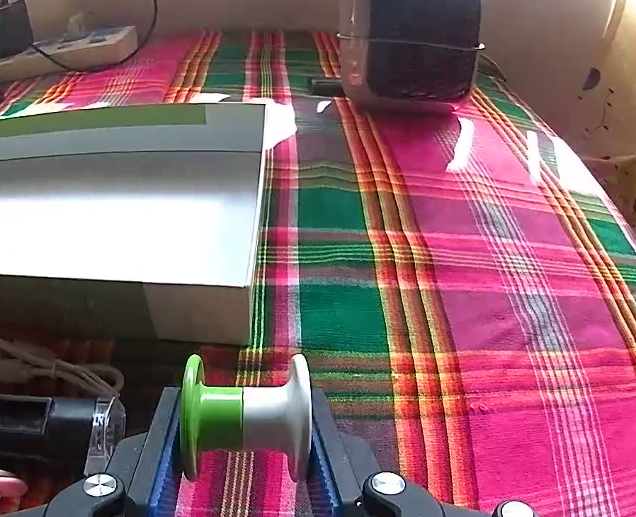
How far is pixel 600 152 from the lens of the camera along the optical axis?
1.900 ft

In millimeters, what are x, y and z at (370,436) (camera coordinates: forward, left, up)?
(147, -21, -63)

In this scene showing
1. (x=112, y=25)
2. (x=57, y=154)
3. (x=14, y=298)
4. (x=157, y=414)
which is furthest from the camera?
(x=112, y=25)

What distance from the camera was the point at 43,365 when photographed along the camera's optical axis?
136mm

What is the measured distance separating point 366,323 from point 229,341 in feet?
0.192

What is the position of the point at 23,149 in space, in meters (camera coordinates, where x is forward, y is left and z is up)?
(0.247, 0.200, 0.081)

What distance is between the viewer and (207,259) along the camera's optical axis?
0.199 metres

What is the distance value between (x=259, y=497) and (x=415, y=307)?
0.107 meters

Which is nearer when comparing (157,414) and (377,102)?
(157,414)

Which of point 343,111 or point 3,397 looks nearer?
point 3,397

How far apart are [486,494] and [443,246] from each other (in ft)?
0.421

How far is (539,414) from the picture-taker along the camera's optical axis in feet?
0.520

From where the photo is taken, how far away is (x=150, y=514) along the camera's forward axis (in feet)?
0.201

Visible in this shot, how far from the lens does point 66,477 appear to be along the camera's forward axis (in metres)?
0.118

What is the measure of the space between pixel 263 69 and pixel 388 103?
0.138 m

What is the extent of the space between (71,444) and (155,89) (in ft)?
1.052

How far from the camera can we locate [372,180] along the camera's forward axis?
262 mm

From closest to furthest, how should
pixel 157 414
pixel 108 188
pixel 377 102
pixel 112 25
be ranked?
pixel 157 414 < pixel 108 188 < pixel 377 102 < pixel 112 25

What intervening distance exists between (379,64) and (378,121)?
45 millimetres

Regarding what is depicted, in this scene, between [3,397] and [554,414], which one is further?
[554,414]

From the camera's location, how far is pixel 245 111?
0.248 meters

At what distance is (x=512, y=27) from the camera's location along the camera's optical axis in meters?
0.512

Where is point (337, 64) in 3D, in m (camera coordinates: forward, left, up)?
(0.421, -0.026, 0.200)
